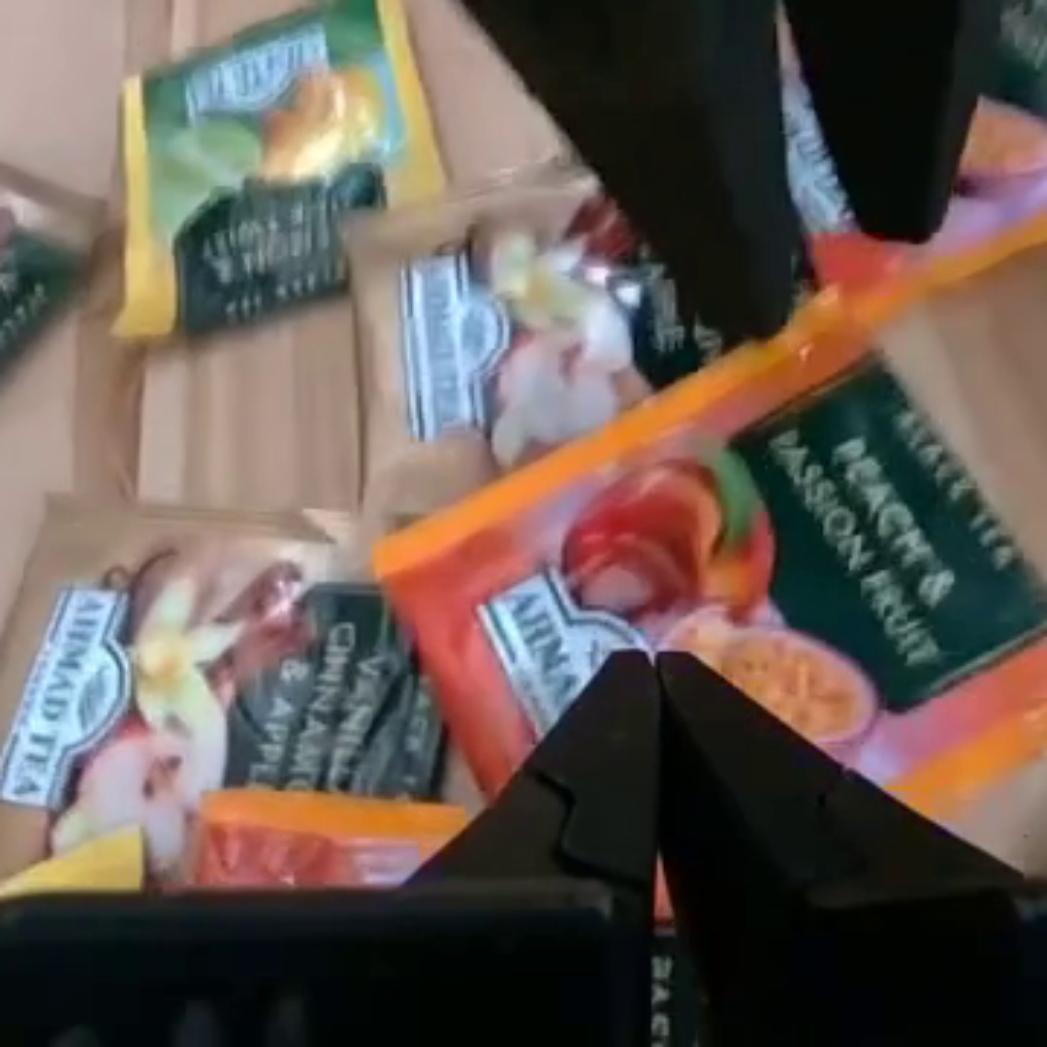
> Where in 3D space is the brand logo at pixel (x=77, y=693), relative to the camera? Use the camera axes x right, y down, z forward and give the answer in metres.
(-0.075, 0.026, 0.141)
